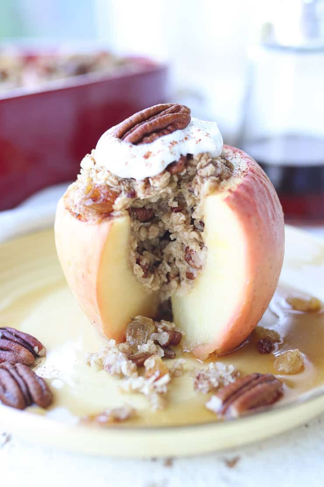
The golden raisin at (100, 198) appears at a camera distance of 31.3 centimetres.
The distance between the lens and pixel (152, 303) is 34.8 centimetres.
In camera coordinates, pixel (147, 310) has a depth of 34.7 centimetres.
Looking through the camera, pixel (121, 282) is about 32.8 centimetres away.
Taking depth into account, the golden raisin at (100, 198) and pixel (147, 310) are 5.7 centimetres apart.
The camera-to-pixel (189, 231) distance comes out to 32.4 centimetres.
